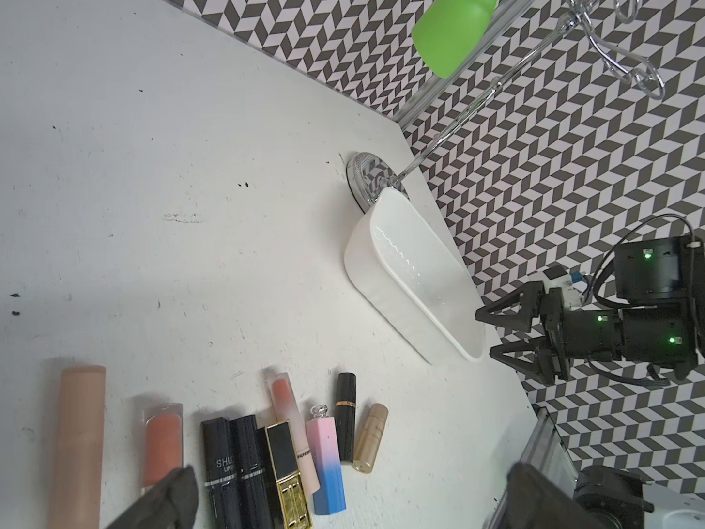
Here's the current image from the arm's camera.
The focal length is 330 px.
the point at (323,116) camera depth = 59.8 cm.
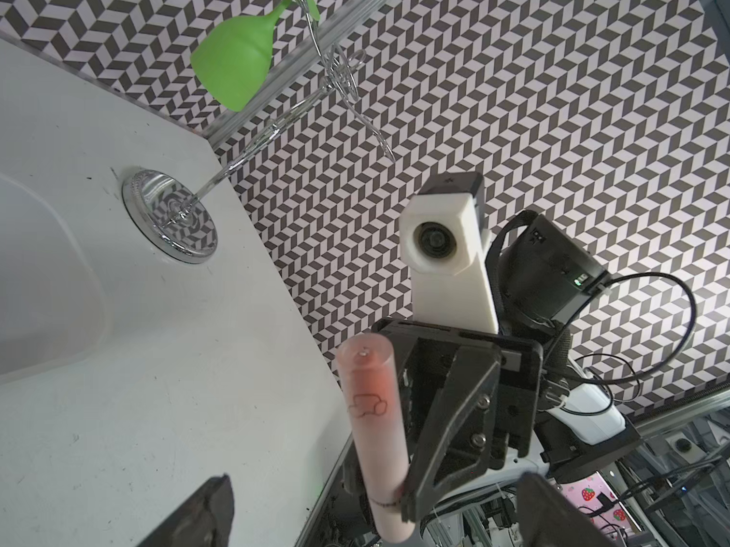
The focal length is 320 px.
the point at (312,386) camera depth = 65.6 cm.
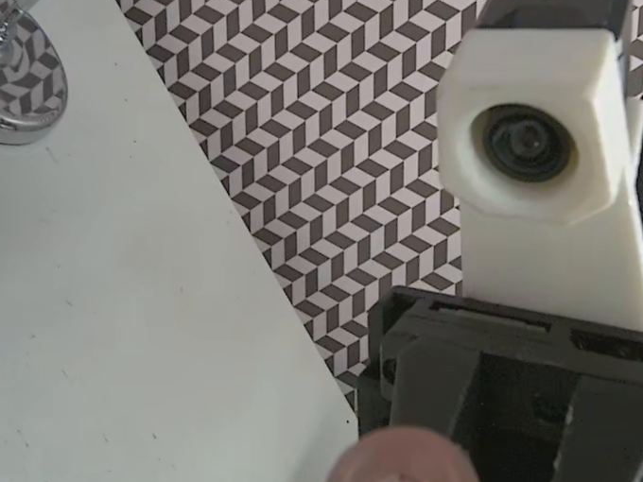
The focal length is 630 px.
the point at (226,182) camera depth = 81.2 cm.
